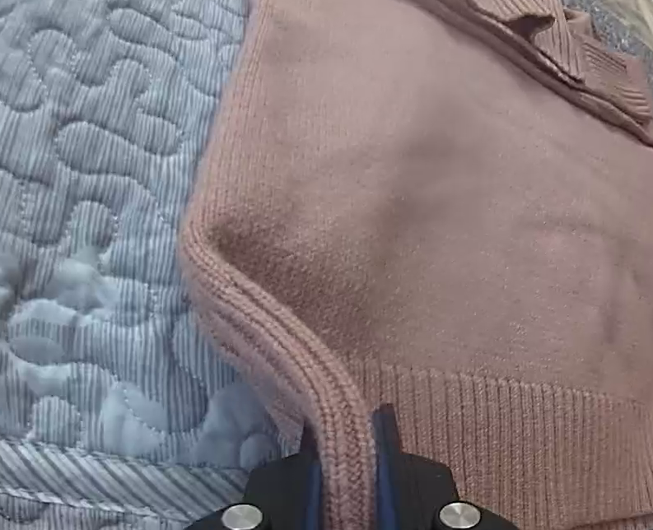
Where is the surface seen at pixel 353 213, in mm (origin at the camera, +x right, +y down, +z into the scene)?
(10, -19, 190)

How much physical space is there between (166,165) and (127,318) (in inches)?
2.32

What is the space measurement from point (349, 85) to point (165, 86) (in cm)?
8.6

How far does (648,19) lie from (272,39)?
40.31 inches

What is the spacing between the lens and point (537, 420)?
21.9 centimetres

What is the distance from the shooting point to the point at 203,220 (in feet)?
0.495

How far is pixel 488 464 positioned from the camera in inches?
7.71

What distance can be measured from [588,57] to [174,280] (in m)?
0.499

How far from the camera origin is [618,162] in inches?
15.46

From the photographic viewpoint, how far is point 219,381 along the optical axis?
6.11 inches

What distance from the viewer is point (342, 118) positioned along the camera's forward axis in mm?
211

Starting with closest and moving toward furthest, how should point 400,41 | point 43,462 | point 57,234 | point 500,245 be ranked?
point 43,462, point 57,234, point 500,245, point 400,41

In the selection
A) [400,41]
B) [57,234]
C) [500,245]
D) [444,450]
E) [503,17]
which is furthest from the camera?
[503,17]

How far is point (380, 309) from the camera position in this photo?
191 mm

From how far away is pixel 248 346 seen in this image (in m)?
0.131

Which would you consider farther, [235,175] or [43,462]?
[235,175]

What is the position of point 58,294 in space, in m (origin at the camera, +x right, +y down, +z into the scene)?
(-0.082, 0.008, 0.140)

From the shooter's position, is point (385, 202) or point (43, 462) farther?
point (385, 202)

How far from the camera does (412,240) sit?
21.5 centimetres

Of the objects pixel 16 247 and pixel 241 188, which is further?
pixel 241 188

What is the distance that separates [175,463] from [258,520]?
0.073 metres

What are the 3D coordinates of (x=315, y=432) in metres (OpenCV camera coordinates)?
(-0.003, 0.037, 0.109)

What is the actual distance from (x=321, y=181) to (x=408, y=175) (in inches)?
2.14
